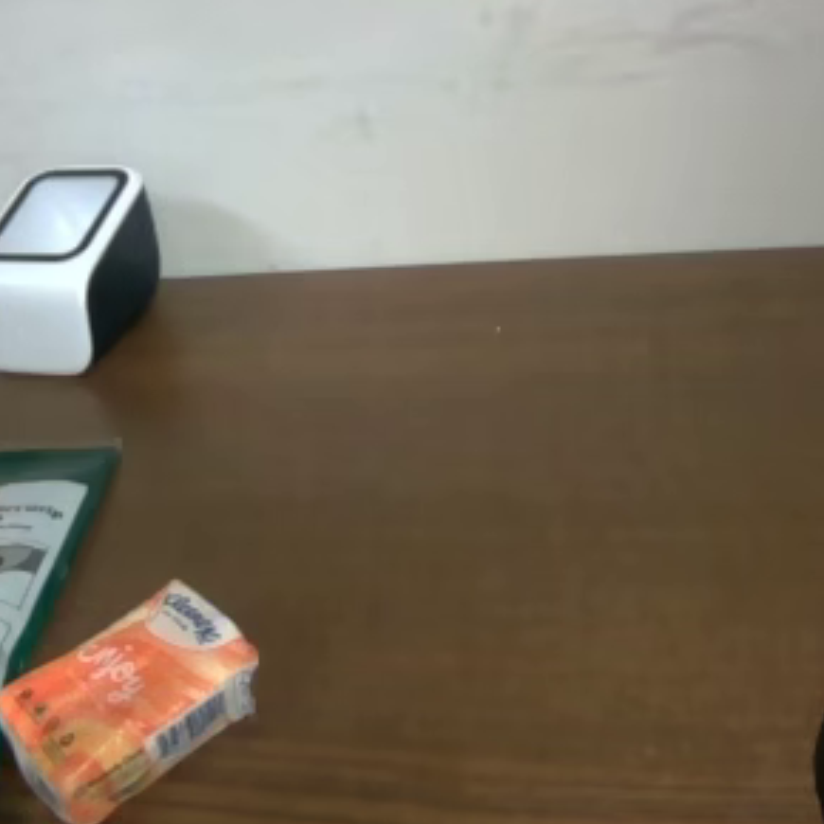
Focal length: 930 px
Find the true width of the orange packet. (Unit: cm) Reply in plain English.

Close to 4.8 cm.

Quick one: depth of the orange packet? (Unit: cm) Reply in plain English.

Its depth is about 28.2 cm.

